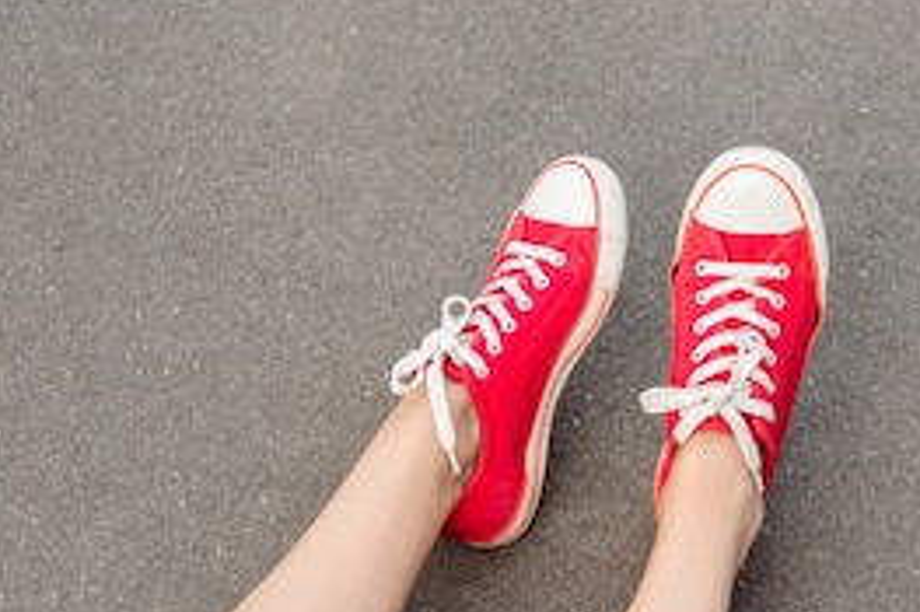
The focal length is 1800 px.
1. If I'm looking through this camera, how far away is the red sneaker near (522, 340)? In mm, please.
1029 mm.
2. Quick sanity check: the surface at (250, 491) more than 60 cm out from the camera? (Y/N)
Y.
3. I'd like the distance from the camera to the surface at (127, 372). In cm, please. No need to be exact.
112 cm.
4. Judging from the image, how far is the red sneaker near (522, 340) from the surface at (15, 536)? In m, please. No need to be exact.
0.33 m.
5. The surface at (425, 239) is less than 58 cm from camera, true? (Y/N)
N.
